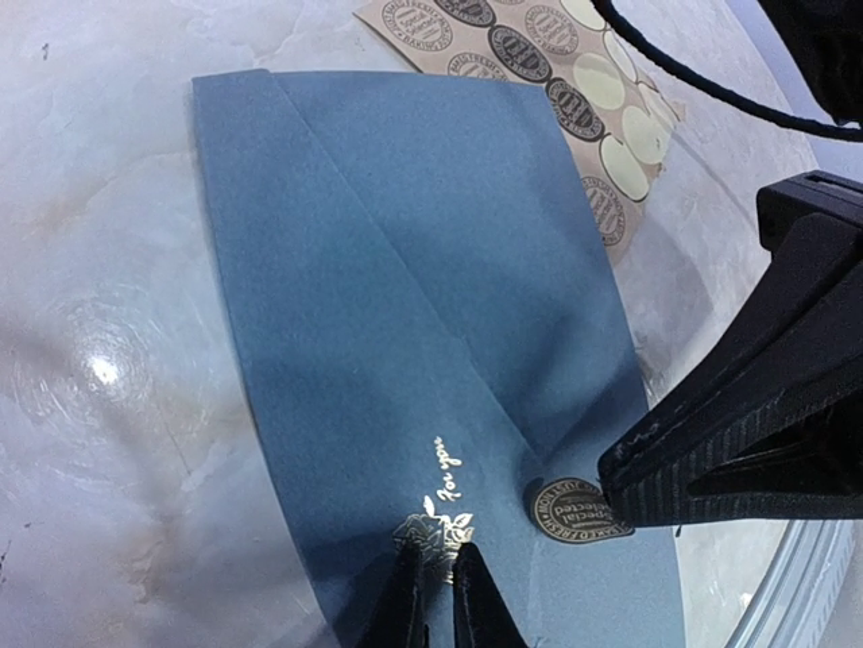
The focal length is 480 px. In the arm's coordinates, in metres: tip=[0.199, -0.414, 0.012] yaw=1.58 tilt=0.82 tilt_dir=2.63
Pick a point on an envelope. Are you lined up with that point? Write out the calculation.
Envelope: pixel (432, 270)
Where the gripper would land if lowered straight down: (430, 557)
Offset right in the picture ~ 0.002 m
Offset up in the picture ~ 0.066 m
Picture right, in the arm's axes = (cos(yaw), sin(yaw)) = (cos(1.58), sin(1.58)) = (-0.009, 1.000)
Picture up, in the arm's axes = (-sin(yaw), cos(yaw)) = (-1.000, -0.009)
Move = offset right * picture right + offset up * picture up = 0.002 * (-0.009, 1.000) + 0.066 * (-1.000, -0.009) = (-0.066, 0.001) m
Goal = tip + move = (0.199, -0.414) + (-0.066, 0.001) = (0.133, -0.413) m
Distance to move = sqrt((-0.066)**2 + 0.001**2) = 0.066 m
Lined up (within 0.02 m)? 0.066 >= 0.02, so no
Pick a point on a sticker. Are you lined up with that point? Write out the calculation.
Sticker: pixel (567, 516)
Where the gripper would land if lowered straight down: (430, 557)
Offset right in the picture ~ 0.032 m
Offset up in the picture ~ 0.007 m
Picture right, in the arm's axes = (cos(yaw), sin(yaw)) = (cos(1.58), sin(1.58)) = (-0.009, 1.000)
Picture up, in the arm's axes = (-sin(yaw), cos(yaw)) = (-1.000, -0.009)
Move = offset right * picture right + offset up * picture up = 0.032 * (-0.009, 1.000) + 0.007 * (-1.000, -0.009) = (-0.007, 0.032) m
Goal = tip + move = (0.199, -0.414) + (-0.007, 0.032) = (0.192, -0.382) m
Distance to move = sqrt((-0.007)**2 + 0.032**2) = 0.033 m
Lined up (within 0.02 m)? 0.033 >= 0.02, so no
